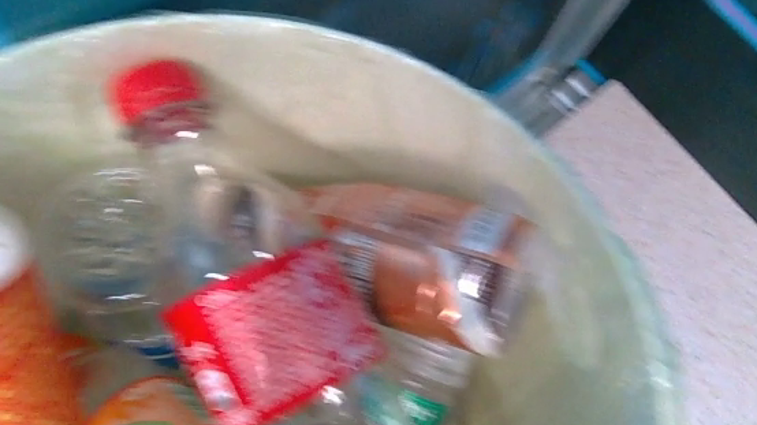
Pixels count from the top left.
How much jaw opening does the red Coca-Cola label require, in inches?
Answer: roughly 2.3 inches
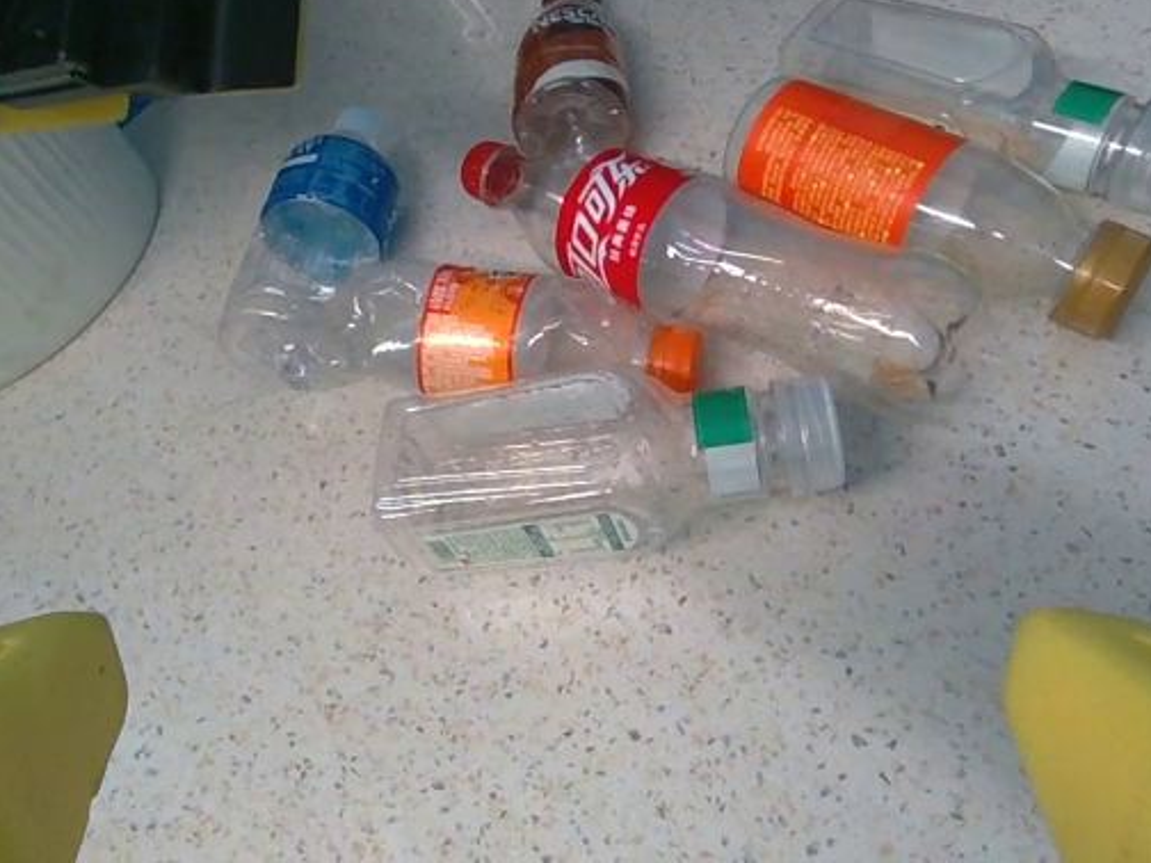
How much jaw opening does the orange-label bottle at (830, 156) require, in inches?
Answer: roughly 1.9 inches
